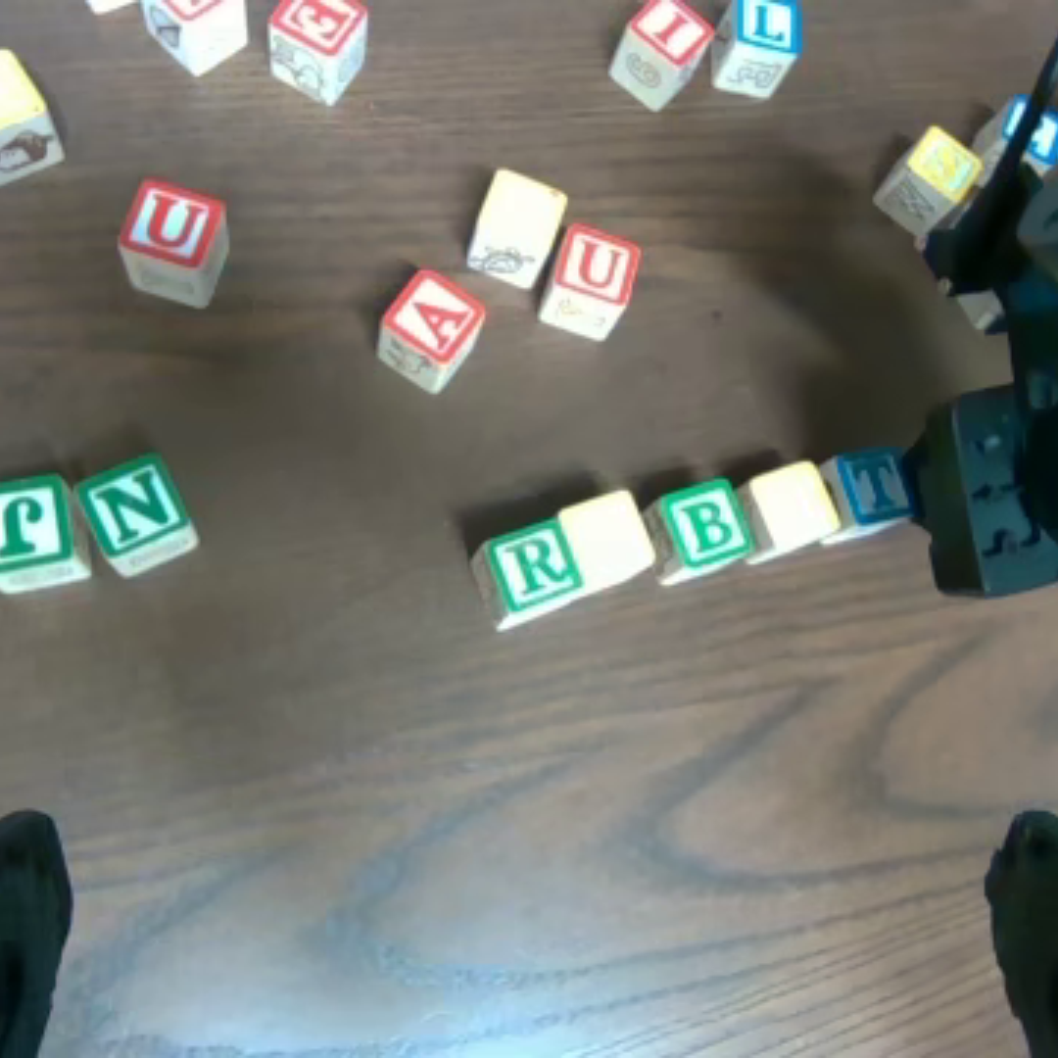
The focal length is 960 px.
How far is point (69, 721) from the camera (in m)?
0.324
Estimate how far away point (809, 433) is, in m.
0.414
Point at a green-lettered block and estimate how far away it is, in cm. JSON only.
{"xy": [133, 509], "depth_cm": 31.6}
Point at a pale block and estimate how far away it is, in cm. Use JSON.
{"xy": [595, 263], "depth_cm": 37.7}
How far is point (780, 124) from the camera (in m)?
0.454
